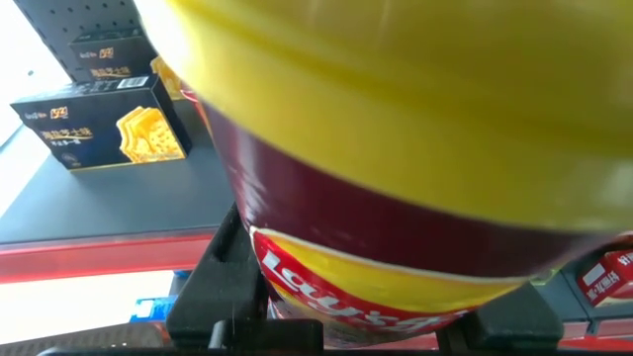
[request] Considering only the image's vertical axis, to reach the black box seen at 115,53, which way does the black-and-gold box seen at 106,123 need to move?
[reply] Up
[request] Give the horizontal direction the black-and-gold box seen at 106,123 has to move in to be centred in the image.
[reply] Right
